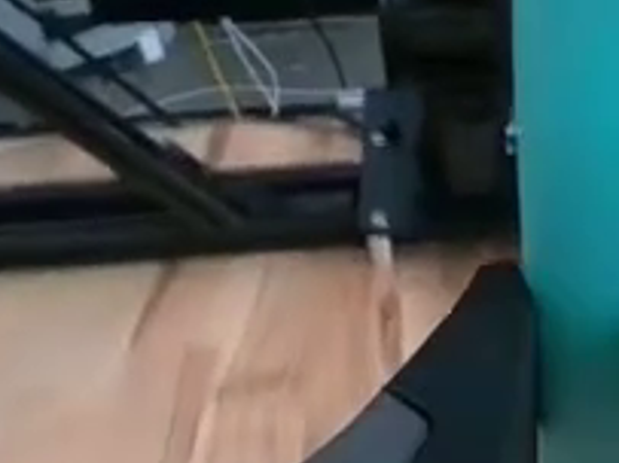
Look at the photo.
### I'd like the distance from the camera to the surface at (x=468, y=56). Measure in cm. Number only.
50.7

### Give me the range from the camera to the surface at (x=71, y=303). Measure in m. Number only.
0.549

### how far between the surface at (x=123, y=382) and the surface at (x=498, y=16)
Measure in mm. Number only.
248

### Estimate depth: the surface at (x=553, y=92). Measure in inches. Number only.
3.3

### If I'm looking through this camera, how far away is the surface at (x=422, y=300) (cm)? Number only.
50.9

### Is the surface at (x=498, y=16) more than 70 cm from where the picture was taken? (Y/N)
N.

